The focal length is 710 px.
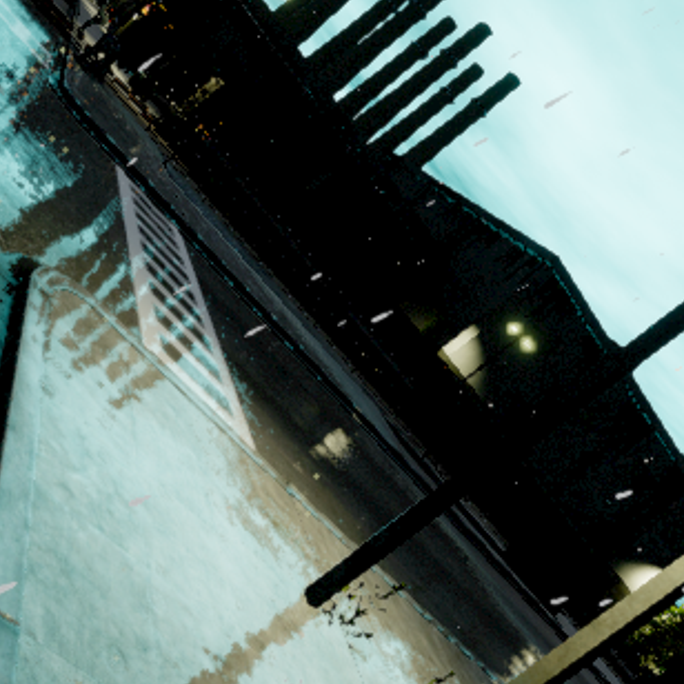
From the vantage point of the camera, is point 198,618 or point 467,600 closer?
point 198,618

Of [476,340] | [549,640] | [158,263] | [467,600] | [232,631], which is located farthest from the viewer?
[476,340]

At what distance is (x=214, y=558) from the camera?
7117 millimetres

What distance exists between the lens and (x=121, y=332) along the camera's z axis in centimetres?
882

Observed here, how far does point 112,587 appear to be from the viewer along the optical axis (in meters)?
5.20

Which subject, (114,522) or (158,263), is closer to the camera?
(114,522)

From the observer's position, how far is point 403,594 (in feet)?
43.3

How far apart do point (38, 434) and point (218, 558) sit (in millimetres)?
2437

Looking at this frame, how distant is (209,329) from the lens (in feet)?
49.4

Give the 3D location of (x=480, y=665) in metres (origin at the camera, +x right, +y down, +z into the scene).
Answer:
(2.43, 5.95, 15.07)

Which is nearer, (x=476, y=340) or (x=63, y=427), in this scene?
(x=63, y=427)

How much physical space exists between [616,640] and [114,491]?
7.25 meters

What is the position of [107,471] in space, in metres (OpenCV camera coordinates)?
(-2.09, 1.11, 6.22)

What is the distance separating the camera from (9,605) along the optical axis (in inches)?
161

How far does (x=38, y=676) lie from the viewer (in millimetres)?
4017

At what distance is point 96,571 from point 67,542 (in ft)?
0.99

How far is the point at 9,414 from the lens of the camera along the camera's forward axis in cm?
529

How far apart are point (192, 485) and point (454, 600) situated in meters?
13.0

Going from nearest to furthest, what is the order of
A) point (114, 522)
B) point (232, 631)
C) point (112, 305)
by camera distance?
point (114, 522) → point (232, 631) → point (112, 305)

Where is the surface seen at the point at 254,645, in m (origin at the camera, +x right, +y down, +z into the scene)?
(-0.85, 2.63, 6.73)

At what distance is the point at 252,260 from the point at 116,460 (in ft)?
85.3

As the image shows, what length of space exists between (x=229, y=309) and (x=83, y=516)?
536 inches

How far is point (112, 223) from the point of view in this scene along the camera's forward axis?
1357 centimetres
